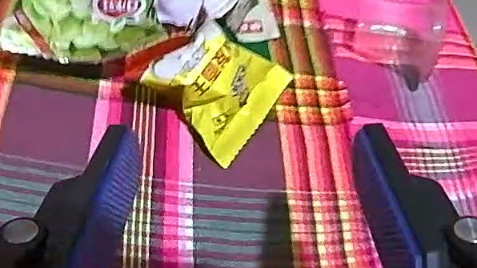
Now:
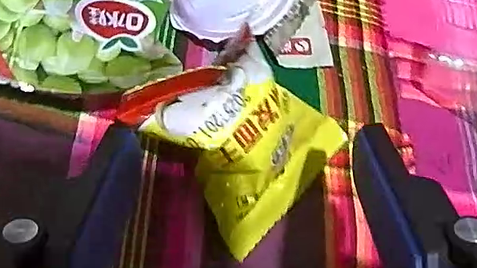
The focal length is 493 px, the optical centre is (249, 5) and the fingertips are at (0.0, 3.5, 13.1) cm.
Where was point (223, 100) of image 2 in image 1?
[192, 52]
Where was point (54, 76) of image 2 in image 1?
[81, 49]
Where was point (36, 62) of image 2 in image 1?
[68, 41]
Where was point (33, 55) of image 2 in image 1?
[66, 37]
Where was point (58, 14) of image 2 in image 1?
[81, 8]
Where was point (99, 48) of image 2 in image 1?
[111, 25]
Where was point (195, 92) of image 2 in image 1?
[174, 51]
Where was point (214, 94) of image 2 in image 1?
[186, 49]
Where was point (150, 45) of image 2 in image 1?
[144, 19]
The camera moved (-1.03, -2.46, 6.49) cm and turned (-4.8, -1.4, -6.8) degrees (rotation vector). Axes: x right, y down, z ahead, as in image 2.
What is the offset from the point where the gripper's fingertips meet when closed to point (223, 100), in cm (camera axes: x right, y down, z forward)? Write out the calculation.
Match in image 1: (192, 52)
Lens distortion: small
Without the rotation = (192, 52) rotated by (4.8, 1.4, 6.8) degrees = (202, 4)
Disparity in y = 4 - 100 = -96 px
Pixels from centre = 4 - 5 = -1 px
Depth = (focal length * move down - pixels from centre * move ahead) / disparity = (493 * (-2.46) - (-1) * 6.49) / (-96) = (-1212.78 - (-6.49)) / (-96) = -1206.29 / (-96) = 12.6 cm
Right of the camera = (x - centre x) * depth / focal length = (223 - 249) * 12.6 / 493 = -0.7 cm
Down from the camera = (y - centre y) * depth / focal length = (100 - 5) * 12.6 / 493 = 2.4 cm
Offset = (right, down, depth) - fingertips = (-0.7, 2.4, 12.6) - (0.0, 3.5, 13.1) = (-0.7, -1.1, -0.5) cm
Is that point where the fingertips would close? maybe
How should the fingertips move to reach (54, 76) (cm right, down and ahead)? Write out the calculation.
Match in image 1: (81, 49)
Lens distortion: large, but it has little effect on this depth
Without the rotation = (81, 49) rotated by (4.8, 1.4, 6.8) degrees = (93, -12)
Disparity in y = -12 - 76 = -88 px
Pixels from centre = -12 - 5 = -17 px
Depth = (focal length * move down - pixels from centre * move ahead) / disparity = (493 * (-2.46) - (-17) * 6.49) / (-88) = (-1212.78 - (-110.33)) / (-88) = -1102.45 / (-88) = 12.5 cm
Right of the camera ~ -5.3 cm
Down from the camera ~ 1.9 cm
Offset = (right, down, depth) - fingertips = (-5.3, 1.9, 12.5) - (0.0, 3.5, 13.1) = (-5.3, -1.6, -0.6) cm
Is that point where the fingertips would close? no
